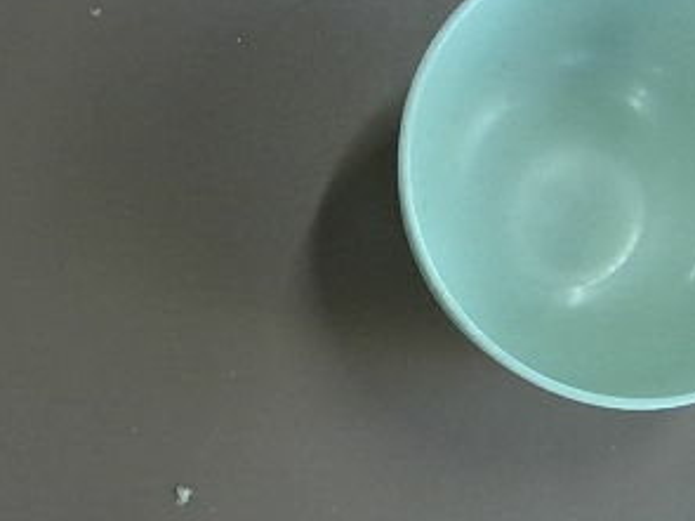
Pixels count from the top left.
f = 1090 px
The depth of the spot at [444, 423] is 35.1 cm.
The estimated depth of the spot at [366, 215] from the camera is 35.7 cm.
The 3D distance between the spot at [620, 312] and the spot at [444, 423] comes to 6.6 cm.
